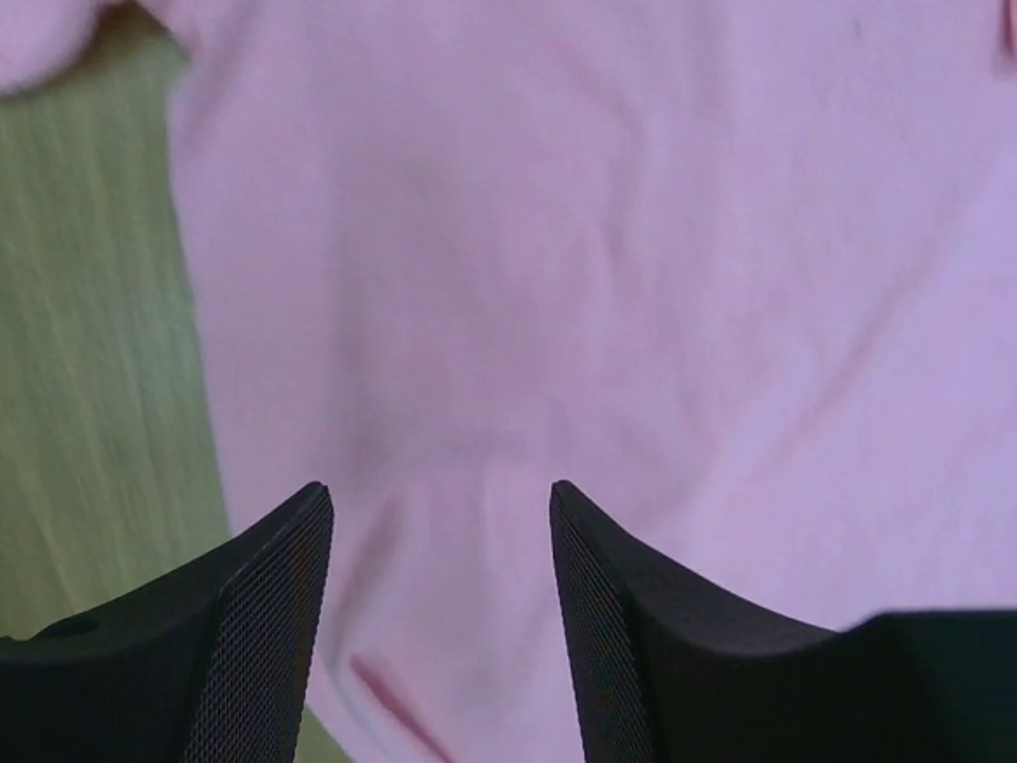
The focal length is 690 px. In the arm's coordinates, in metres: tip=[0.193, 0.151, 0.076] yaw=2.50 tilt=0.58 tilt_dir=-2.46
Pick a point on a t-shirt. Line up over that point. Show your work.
T-shirt: pixel (665, 245)
Where the gripper would land: (414, 413)
Error right in the picture ≈ 0.074 m
Error up in the picture ≈ 0.046 m
Picture right, in the arm's axes = (cos(yaw), sin(yaw)) = (cos(2.50), sin(2.50)) = (-0.801, 0.598)
Picture up, in the arm's axes = (-sin(yaw), cos(yaw)) = (-0.598, -0.801)
Move = error right × picture right + error up × picture up = 0.074 × (-0.801, 0.598) + 0.046 × (-0.598, -0.801) = (-0.087, 0.007) m
Goal = tip + move = (0.193, 0.151) + (-0.087, 0.007) = (0.106, 0.158) m
Length of the move = √((-0.087)² + 0.007²) = 0.087 m
Lined up to begin with (within 0.02 m)? 0.087 ≥ 0.02, so no
